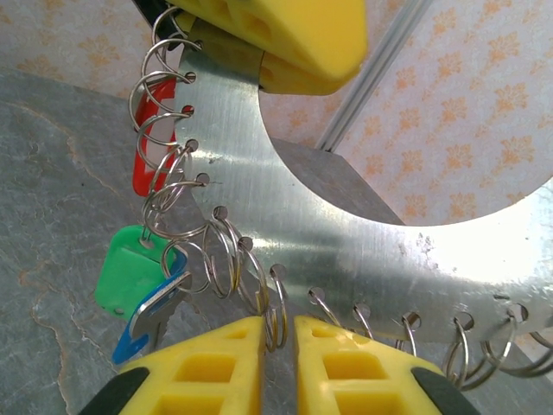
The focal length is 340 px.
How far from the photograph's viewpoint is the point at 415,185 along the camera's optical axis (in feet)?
2.278

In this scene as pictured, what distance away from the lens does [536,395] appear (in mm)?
435

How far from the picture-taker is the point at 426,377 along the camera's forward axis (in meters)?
0.061

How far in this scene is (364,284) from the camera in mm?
86

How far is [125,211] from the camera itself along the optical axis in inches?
13.54

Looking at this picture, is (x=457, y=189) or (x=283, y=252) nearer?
(x=283, y=252)

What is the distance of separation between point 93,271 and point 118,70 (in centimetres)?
42.8

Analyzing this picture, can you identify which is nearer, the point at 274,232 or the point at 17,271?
the point at 274,232

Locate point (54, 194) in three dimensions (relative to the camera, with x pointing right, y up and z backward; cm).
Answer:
(-21.3, 1.0, -31.7)

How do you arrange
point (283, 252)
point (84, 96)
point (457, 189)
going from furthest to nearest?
point (457, 189)
point (84, 96)
point (283, 252)

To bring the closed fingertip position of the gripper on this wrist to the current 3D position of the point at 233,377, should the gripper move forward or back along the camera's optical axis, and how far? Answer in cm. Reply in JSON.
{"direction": "back", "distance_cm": 3.2}

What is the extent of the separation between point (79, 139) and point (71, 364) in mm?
278

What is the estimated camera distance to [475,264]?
8.2 cm

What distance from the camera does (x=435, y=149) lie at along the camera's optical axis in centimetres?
67.0

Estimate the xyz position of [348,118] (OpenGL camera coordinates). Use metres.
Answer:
(0.171, 0.213, -0.838)

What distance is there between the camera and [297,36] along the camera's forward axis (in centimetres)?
8.8

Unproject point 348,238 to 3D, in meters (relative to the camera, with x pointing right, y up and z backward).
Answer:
(0.018, -0.009, -0.088)

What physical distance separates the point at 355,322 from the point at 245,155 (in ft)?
0.174

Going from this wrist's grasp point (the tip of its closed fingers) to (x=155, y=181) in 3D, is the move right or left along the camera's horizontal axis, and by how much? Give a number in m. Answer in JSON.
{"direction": "left", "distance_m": 0.037}

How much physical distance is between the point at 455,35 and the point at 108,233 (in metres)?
0.712

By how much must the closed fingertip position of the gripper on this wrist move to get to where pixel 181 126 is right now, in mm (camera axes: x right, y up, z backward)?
(-30, 58, -7)

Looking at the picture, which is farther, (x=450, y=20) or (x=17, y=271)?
(x=450, y=20)

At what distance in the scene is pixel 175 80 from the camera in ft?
0.340

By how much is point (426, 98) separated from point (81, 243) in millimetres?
674

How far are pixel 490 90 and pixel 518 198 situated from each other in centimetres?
20.3

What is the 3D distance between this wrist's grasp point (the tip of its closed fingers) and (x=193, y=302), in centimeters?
22.4

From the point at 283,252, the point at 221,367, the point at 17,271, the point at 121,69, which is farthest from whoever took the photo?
the point at 121,69
